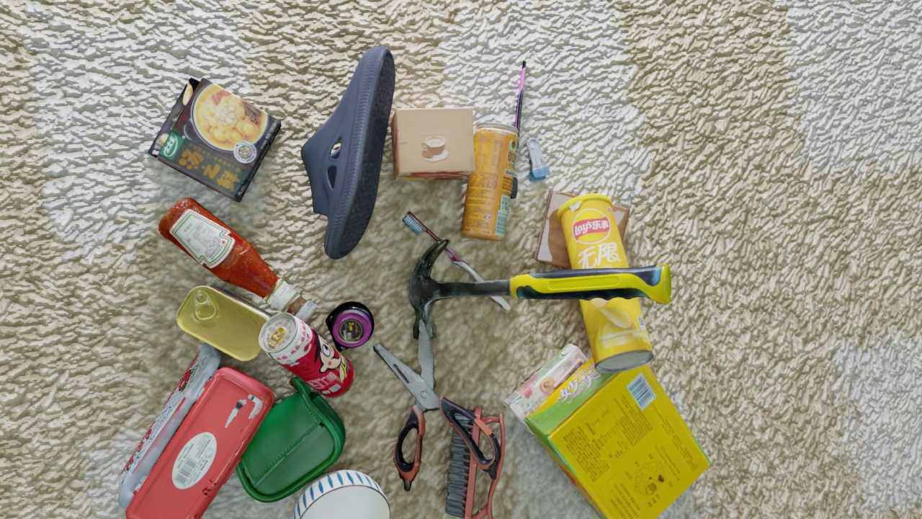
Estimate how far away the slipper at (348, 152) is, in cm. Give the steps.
Edge pixels: (369, 49), (334, 259)
True size parallel to the image plane ≈ 26.1 cm
Size in the image = sqrt((369 - 334)^2 + (259 - 49)^2) = 213 px
Focal length ≈ 660 px
Depth = focal length * true size / size in the image = 660 * 26.1 / 213 = 80.9 cm
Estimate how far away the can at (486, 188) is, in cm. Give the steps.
Edge pixels: (499, 123), (482, 239)
True size parallel to the image plane ≈ 15.1 cm
Size in the image = sqrt((499 - 482)^2 + (239 - 123)^2) = 117 px
Depth = focal length * true size / size in the image = 660 * 15.1 / 117 = 85.2 cm
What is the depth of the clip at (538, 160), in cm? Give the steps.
Edge pixels: (534, 137), (538, 181)
True size parallel to the image plane ≈ 5.8 cm
Size in the image = sqrt((538 - 534)^2 + (181 - 137)^2) = 44 px
Depth = focal length * true size / size in the image = 660 * 5.8 / 44 = 87.0 cm
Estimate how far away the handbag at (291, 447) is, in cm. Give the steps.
Edge pixels: (325, 400), (255, 499)
True size parallel to the image plane ≈ 14.9 cm
Size in the image = sqrt((325 - 255)^2 + (499 - 400)^2) = 121 px
Depth = focal length * true size / size in the image = 660 * 14.9 / 121 = 81.3 cm
